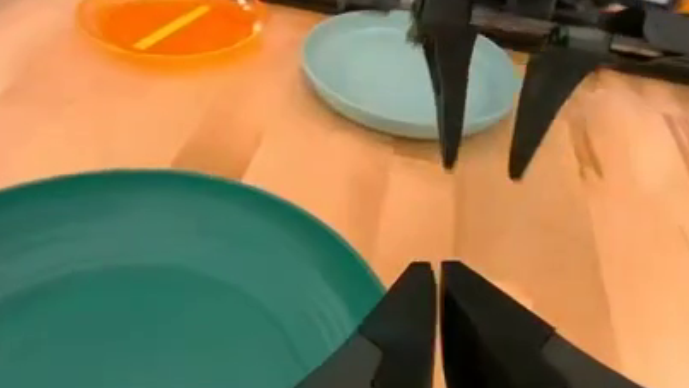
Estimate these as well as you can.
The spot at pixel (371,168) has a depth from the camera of 388 millimeters.
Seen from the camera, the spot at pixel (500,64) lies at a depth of 474 millimeters.
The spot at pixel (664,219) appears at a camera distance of 381 millimeters.
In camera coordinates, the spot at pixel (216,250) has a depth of 293 millimeters.
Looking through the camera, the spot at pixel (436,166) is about 397 millimeters away.
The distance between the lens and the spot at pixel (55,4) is 508 millimeters.
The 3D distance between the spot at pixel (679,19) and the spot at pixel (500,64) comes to 215 millimeters.
